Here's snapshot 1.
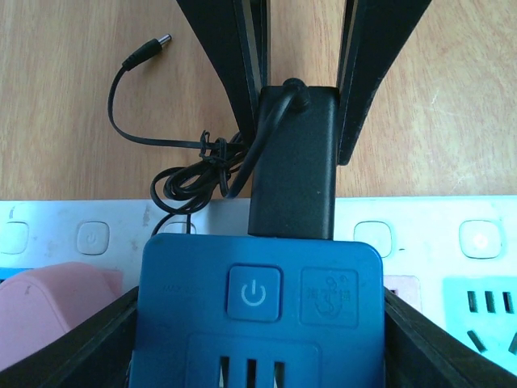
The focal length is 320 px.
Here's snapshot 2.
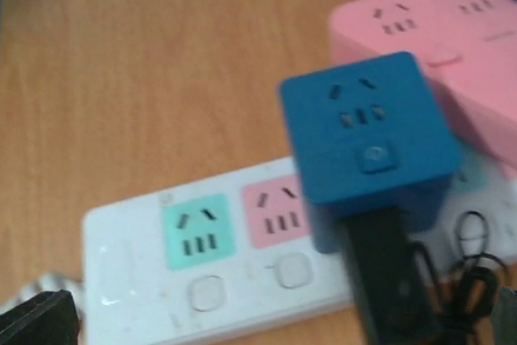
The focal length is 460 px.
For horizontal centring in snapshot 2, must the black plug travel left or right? left
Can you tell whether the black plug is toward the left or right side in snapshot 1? left
